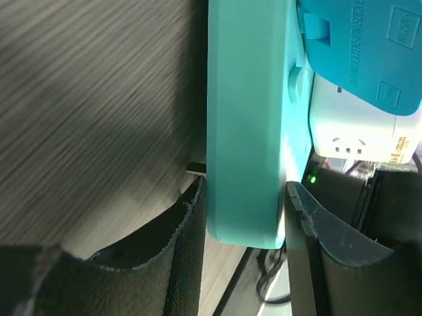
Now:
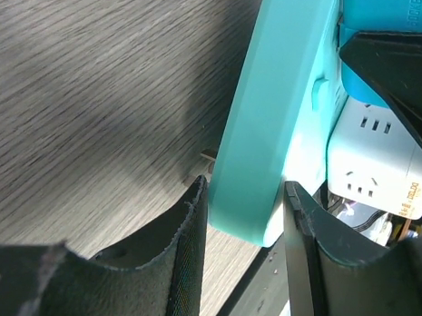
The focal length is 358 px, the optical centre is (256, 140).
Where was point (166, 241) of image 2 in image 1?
on the gripper
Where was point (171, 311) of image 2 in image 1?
on the gripper
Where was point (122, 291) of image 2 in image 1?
on the gripper
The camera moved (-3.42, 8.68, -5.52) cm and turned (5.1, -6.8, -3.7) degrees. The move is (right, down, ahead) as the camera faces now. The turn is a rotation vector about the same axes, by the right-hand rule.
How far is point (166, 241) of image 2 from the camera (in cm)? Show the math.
In image 1: it moves with the camera, so can't triangulate
Estimated depth ≈ 8.1 cm
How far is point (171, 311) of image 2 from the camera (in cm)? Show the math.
In image 1: it moves with the camera, so can't triangulate
Estimated depth ≈ 7.1 cm
